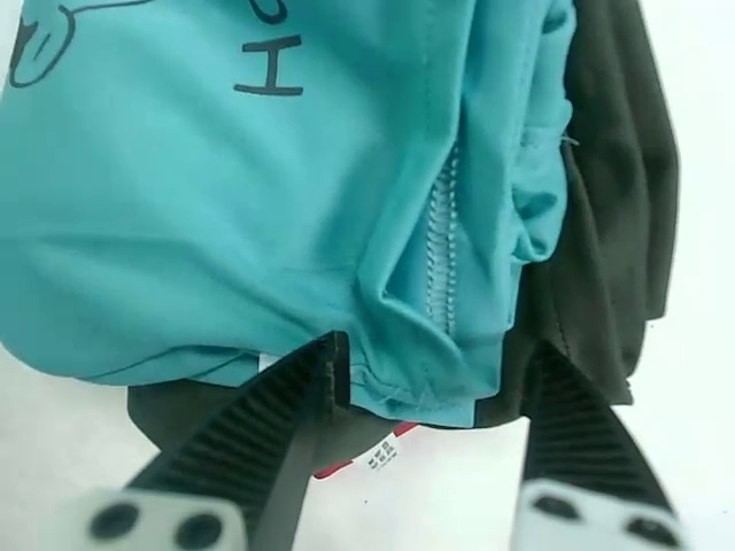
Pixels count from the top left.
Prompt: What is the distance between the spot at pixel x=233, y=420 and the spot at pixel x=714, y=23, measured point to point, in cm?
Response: 21.6cm

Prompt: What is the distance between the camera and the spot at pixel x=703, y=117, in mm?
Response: 197mm

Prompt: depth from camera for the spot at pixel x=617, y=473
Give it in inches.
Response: 3.3in

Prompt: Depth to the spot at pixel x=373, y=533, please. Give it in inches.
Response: 9.0in

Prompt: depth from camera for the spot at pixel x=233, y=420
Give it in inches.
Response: 3.8in

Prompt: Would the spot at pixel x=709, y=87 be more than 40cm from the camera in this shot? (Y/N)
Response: N

